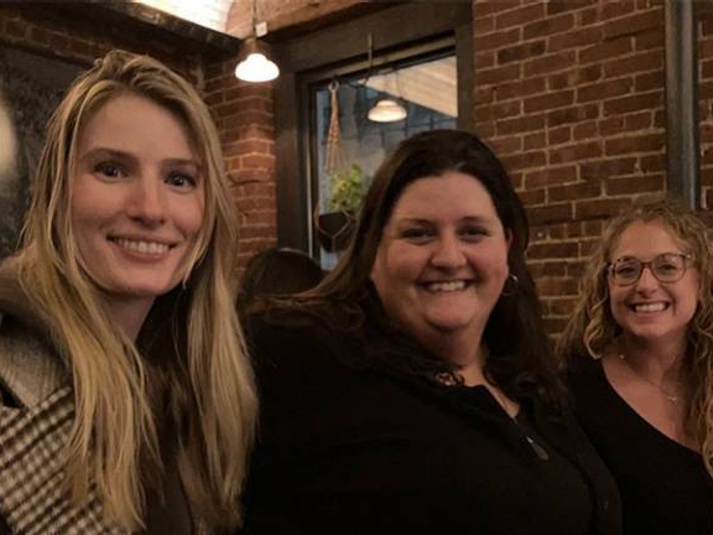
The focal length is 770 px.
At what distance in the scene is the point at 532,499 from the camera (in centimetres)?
139

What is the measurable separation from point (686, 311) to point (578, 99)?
5.38 feet

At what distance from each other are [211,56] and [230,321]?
3.92m

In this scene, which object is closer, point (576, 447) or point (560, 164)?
point (576, 447)

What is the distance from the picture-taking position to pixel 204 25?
4.80m

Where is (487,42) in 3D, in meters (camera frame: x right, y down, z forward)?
(0.64, -1.10, 3.77)

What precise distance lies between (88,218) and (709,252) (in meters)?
1.68

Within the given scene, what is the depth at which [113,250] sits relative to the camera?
1.13 metres

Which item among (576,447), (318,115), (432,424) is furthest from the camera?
(318,115)

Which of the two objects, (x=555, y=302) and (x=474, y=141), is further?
(x=555, y=302)

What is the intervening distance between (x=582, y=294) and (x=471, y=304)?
892mm

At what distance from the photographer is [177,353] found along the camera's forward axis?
132 centimetres

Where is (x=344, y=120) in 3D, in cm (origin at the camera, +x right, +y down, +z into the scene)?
(-7, -91, 474)

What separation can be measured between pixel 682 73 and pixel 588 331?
147 cm

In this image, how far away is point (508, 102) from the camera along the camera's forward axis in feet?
12.1

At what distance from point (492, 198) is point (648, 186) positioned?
1.97 m

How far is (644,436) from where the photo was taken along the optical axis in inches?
76.9

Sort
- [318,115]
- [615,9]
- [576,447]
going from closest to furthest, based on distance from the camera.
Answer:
[576,447] → [615,9] → [318,115]

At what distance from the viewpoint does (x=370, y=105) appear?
4.62 metres

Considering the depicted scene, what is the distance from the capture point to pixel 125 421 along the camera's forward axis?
1081 mm

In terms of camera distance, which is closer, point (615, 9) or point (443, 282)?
point (443, 282)

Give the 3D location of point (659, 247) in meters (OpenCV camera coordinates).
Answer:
(0.82, -0.06, 2.09)

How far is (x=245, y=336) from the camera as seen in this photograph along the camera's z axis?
151 cm
